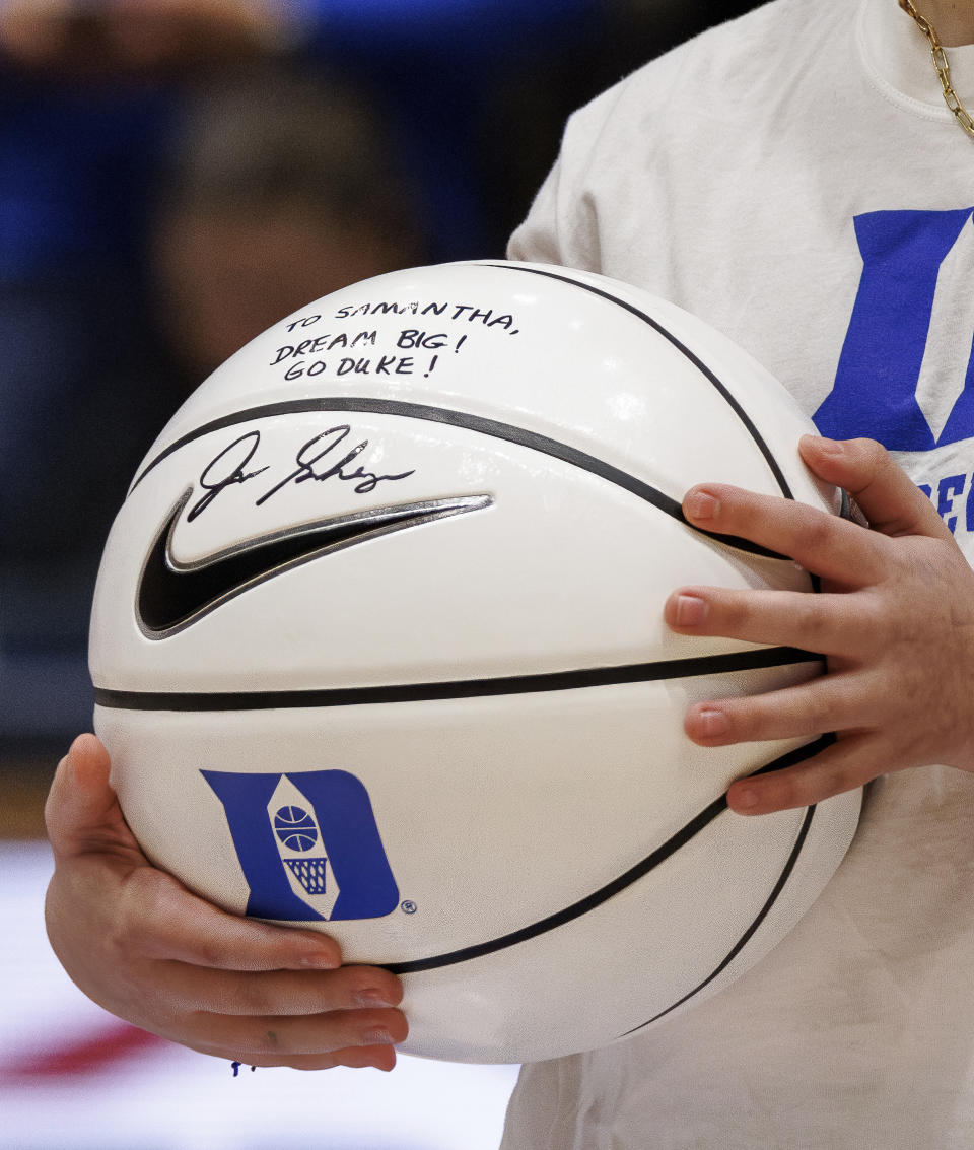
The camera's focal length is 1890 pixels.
The true width of the white basketball seen at x=465, y=654 is 237 mm.
